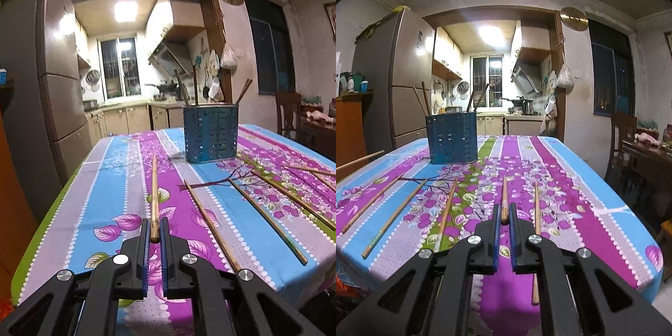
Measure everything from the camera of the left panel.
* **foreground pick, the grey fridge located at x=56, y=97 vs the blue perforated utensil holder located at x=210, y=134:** The blue perforated utensil holder
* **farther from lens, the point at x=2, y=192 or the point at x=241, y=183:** The point at x=2, y=192
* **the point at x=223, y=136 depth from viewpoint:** 44.5 centimeters
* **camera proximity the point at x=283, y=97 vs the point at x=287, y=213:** The point at x=287, y=213
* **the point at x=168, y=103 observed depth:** 183.5 centimeters
